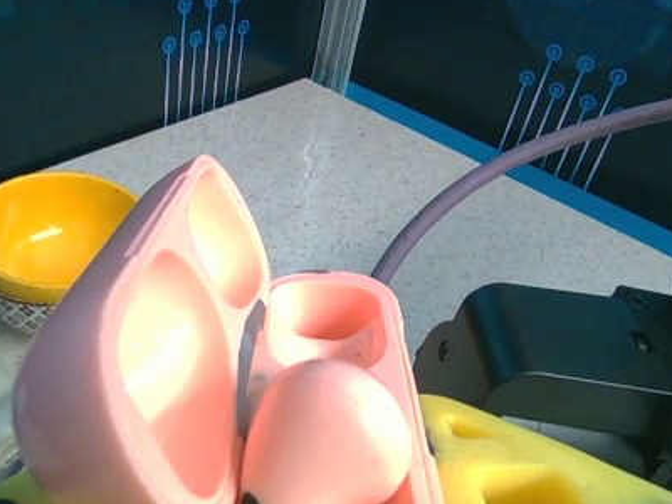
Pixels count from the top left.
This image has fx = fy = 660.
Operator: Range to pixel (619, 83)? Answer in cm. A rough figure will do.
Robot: approximately 69 cm
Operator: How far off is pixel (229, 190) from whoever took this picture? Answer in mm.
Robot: approximately 94 mm
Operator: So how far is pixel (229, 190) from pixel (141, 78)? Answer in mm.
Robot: approximately 590 mm
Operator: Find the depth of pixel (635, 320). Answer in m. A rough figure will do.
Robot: approximately 0.20 m
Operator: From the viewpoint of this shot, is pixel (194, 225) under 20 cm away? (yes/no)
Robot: yes
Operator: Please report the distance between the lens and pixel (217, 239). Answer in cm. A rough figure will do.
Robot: approximately 9 cm
